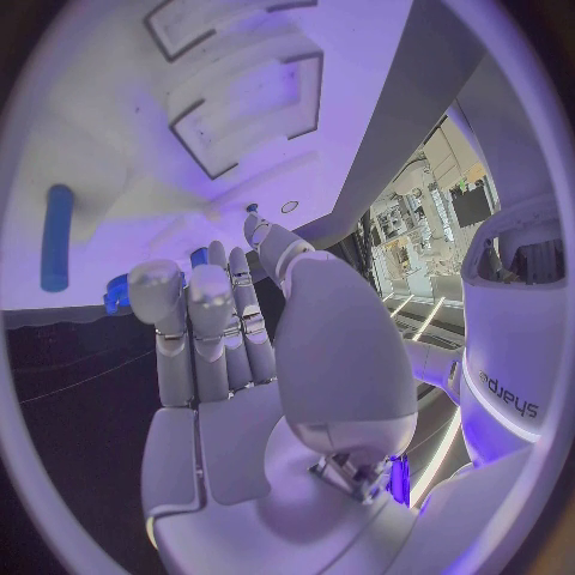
Input: What's the camera's distance to the spot at pixel (410,306)? (in mm) A rough figure will do. Reply in plain English.
Output: Its depth is about 3471 millimetres.
Input: What's the camera's distance to the spot at pixel (170,225)? (in mm) A rough figure will do. Reply in plain English.
Output: Its depth is about 122 millimetres.
Input: What's the camera's distance to the spot at pixel (395,228)? (in mm) A rough figure will do. Reply in plain English.
Output: Its depth is about 2776 millimetres.
Input: What's the camera's distance to the spot at pixel (260,121)? (in mm) A rough figure will do. Reply in plain English.
Output: Its depth is about 62 millimetres.
Input: What's the camera's distance to the spot at pixel (361,137)? (in mm) A rough figure will do. Reply in plain English.
Output: Its depth is about 118 millimetres.
Input: What's the camera's distance to the spot at pixel (232,137)? (in mm) A rough figure will do. Reply in plain English.
Output: Its depth is about 64 millimetres.
